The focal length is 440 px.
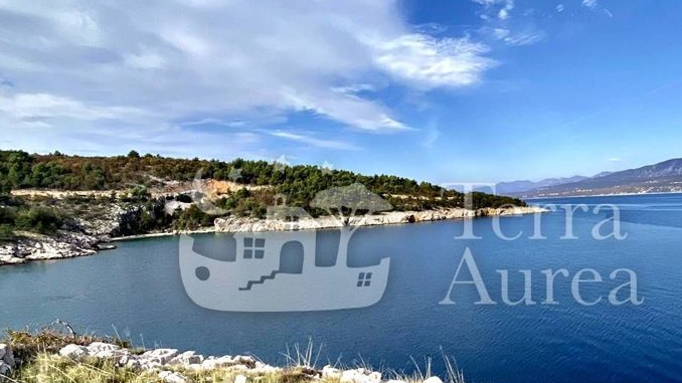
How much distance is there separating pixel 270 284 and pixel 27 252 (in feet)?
78.8

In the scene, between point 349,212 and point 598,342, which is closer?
point 598,342

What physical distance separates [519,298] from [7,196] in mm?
50728

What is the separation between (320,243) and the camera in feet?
155

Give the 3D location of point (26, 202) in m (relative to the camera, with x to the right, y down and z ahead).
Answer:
(-30.71, 1.65, 49.73)

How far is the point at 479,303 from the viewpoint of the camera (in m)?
20.0

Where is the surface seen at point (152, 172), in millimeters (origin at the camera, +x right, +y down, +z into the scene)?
(-26419, -2097, 69812)

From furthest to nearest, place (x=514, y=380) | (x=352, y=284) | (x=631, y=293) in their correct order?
(x=352, y=284) → (x=631, y=293) → (x=514, y=380)

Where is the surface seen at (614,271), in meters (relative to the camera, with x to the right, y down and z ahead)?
(16.68, 4.94, 24.54)

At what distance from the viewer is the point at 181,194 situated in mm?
65492

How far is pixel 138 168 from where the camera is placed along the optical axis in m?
70.6

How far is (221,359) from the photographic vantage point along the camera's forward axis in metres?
10.2

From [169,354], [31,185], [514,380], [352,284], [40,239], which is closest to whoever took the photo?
[169,354]

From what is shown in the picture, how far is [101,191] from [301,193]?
2462cm

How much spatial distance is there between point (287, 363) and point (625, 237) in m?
40.0

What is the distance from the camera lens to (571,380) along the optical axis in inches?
463

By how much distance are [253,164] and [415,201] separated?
94.4 feet

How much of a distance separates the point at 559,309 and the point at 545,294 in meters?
2.64

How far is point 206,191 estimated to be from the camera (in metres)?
67.8

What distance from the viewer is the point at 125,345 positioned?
380 inches

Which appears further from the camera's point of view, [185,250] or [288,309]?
[185,250]

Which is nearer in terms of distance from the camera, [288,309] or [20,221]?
[288,309]

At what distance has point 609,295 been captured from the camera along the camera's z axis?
64.0ft
